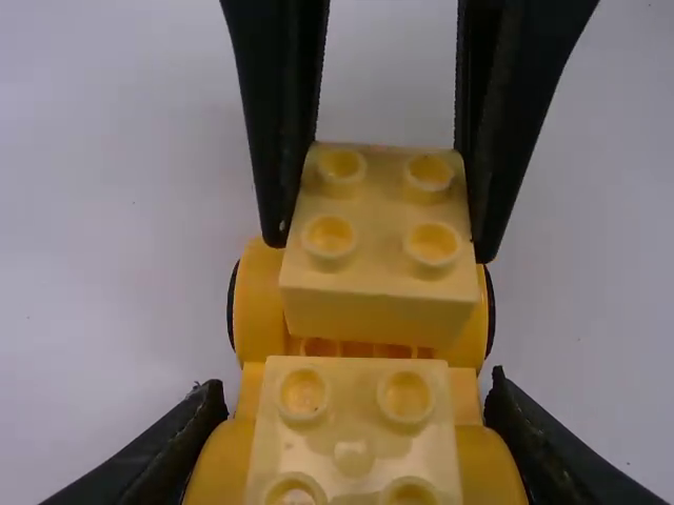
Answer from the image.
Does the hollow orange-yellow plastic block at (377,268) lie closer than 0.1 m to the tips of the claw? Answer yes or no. yes
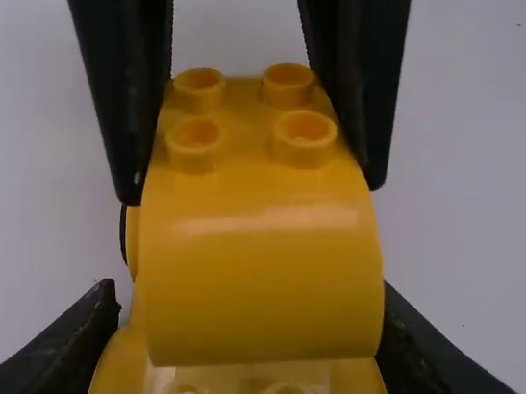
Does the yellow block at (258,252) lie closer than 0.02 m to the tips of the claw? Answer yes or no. no
